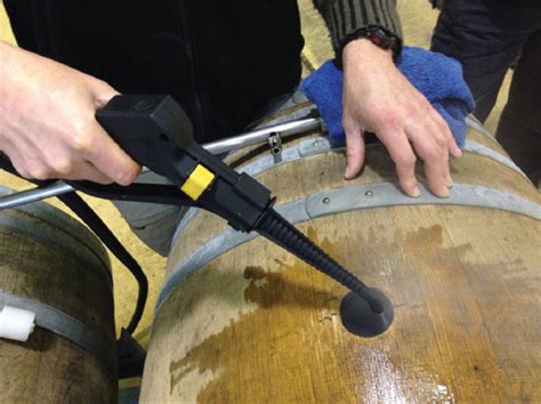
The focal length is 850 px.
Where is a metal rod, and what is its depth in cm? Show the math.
Location: (264, 135)
Edge pixels: (207, 150), (321, 120)
Apparent size = √((321 - 207)² + (150 - 120)²) = 118 px
Real size ≈ 15.7 cm
Depth = focal length × real size / apparent size = 850 × 15.7 / 118 = 113.1 cm
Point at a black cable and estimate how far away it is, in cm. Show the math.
Location: (114, 249)
Edge pixels: (73, 192), (144, 308)
Apparent size = √((144 - 73)² + (308 - 192)²) = 136 px
Real size ≈ 20.7 cm
Depth = focal length × real size / apparent size = 850 × 20.7 / 136 = 129.4 cm
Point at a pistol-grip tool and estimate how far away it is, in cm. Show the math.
Location: (220, 193)
Edge pixels: (102, 108), (392, 318)
Apparent size = √((392 - 102)² + (318 - 108)²) = 358 px
Real size ≈ 36.4 cm
Depth = focal length × real size / apparent size = 850 × 36.4 / 358 = 86.4 cm
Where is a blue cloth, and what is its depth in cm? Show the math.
Location: (418, 72)
Edge pixels: (306, 93), (468, 88)
Apparent size = √((468 - 306)² + (93 - 88)²) = 162 px
Real size ≈ 20.8 cm
Depth = focal length × real size / apparent size = 850 × 20.8 / 162 = 109.1 cm
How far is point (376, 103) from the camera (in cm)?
102.5
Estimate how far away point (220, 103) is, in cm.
124.6
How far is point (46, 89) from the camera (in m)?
0.876
